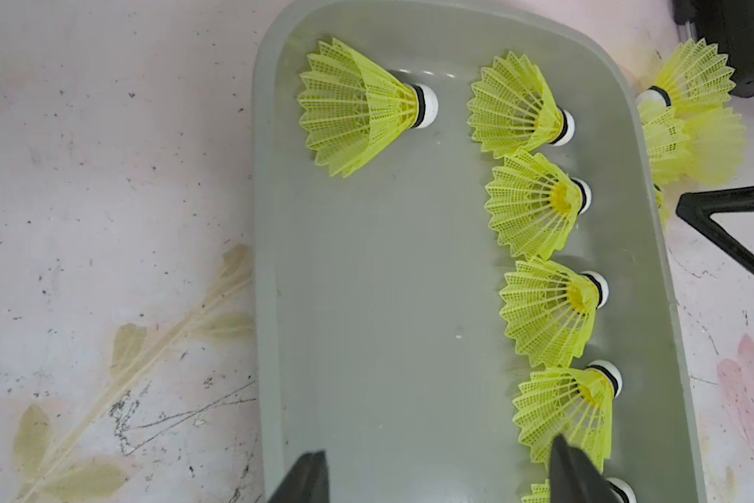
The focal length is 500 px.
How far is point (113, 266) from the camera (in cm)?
23.0
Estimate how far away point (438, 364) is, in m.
0.30
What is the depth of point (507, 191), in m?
0.34
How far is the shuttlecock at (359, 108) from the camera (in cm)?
26.3
